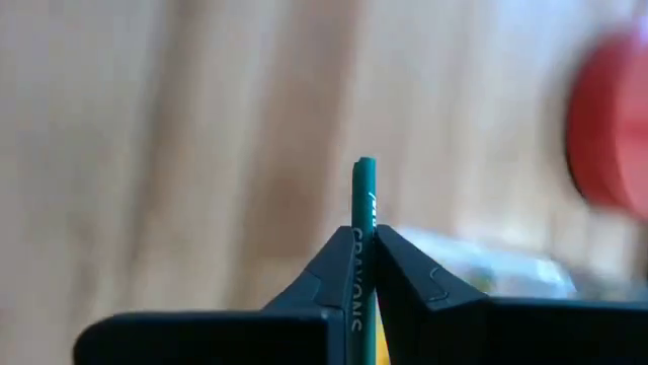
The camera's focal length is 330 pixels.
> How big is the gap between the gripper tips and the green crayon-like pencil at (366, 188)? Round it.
0.02 meters.
